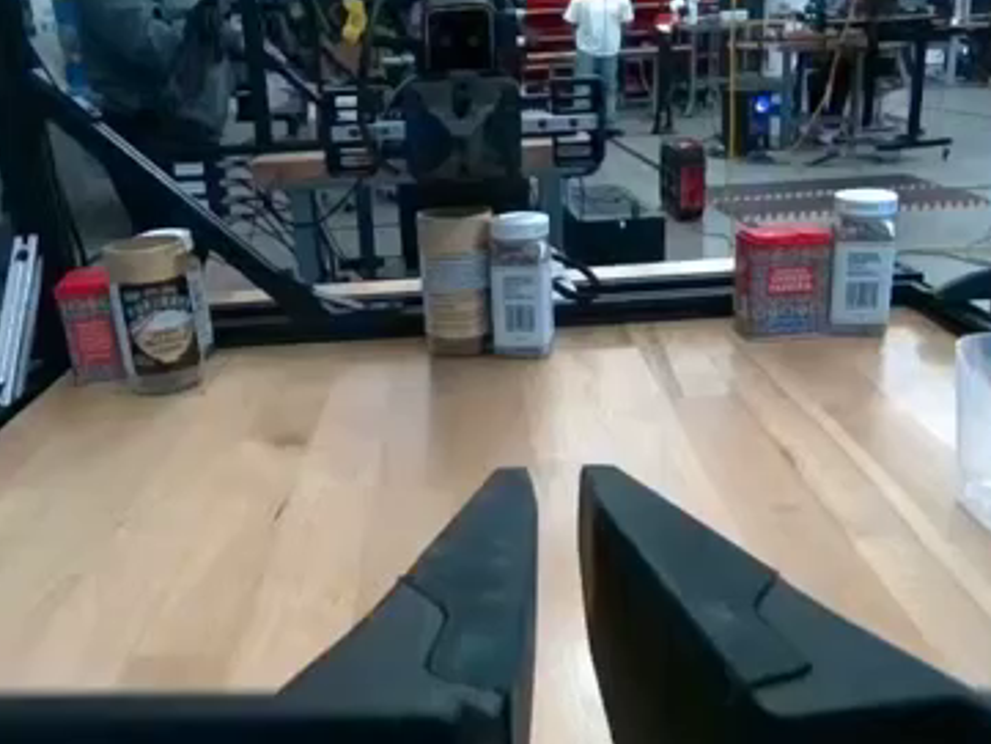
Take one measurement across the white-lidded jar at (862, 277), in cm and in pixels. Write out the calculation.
True size ≈ 10.6 cm
Opposite edges: (860, 331), (867, 191)
Size in the image = sqrt((867 - 860)^2 + (331 - 191)^2) = 140 px
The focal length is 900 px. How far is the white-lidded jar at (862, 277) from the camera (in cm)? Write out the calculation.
Depth = focal length * true size / size in the image = 900 * 10.6 / 140 = 68.1 cm
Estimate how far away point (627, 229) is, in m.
2.40
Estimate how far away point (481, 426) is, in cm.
57.7
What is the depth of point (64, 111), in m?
0.72
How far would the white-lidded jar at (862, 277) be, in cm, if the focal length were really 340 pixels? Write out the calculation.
Depth = focal length * true size / size in the image = 340 * 10.6 / 140 = 25.7 cm
